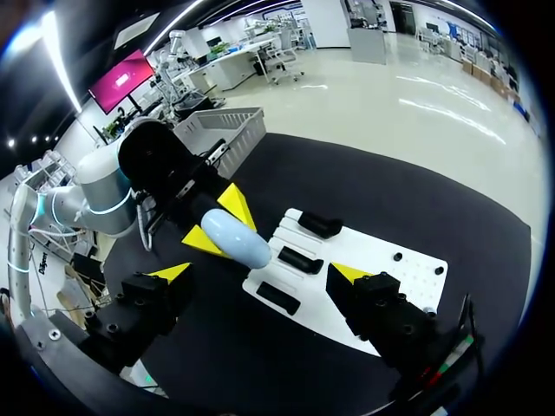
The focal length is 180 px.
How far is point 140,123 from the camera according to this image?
13.5 cm

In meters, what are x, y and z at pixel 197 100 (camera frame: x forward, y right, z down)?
(1.825, -0.827, -1.204)

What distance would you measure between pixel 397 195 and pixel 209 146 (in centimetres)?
52.8

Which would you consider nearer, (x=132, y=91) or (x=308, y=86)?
(x=132, y=91)

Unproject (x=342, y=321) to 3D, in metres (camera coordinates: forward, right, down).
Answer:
(0.189, 0.100, 0.158)

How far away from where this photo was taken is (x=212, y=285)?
0.933 feet

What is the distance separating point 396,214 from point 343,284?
0.772 ft

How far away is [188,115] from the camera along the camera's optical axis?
5.968 ft

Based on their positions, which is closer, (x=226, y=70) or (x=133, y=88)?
(x=133, y=88)

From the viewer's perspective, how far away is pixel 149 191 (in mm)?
175

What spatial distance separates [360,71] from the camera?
2257mm

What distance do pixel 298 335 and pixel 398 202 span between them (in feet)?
0.858

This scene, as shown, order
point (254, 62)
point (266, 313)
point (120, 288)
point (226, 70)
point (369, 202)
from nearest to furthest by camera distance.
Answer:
point (266, 313)
point (369, 202)
point (120, 288)
point (226, 70)
point (254, 62)

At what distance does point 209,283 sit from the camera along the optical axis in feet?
0.943

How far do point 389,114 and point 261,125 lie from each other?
185.0 centimetres

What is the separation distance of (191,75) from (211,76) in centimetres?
49.3

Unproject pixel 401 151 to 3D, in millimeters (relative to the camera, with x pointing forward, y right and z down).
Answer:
(1213, 1139, -436)

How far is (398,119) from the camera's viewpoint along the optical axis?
141.2 cm

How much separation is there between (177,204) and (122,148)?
0.083m

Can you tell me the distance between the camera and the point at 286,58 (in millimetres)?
2387

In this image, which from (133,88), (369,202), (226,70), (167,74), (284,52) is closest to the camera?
(369,202)

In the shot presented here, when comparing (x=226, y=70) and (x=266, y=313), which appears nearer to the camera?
(x=266, y=313)

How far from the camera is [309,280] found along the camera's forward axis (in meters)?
0.239
